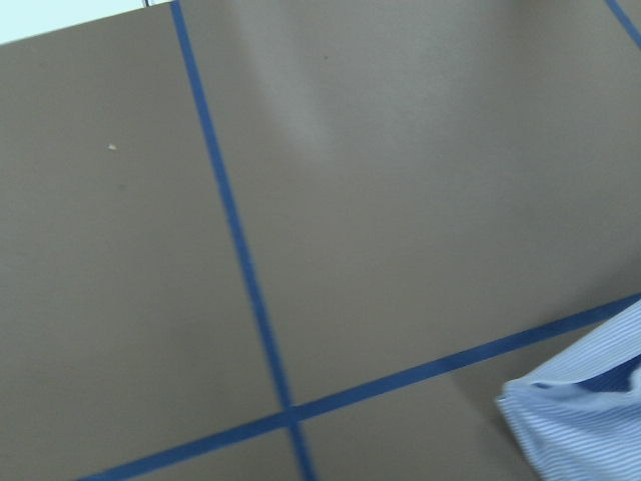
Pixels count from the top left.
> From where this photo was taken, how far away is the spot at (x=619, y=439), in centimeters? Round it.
29
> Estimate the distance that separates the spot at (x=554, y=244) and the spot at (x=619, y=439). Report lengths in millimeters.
139
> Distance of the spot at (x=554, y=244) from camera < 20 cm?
no
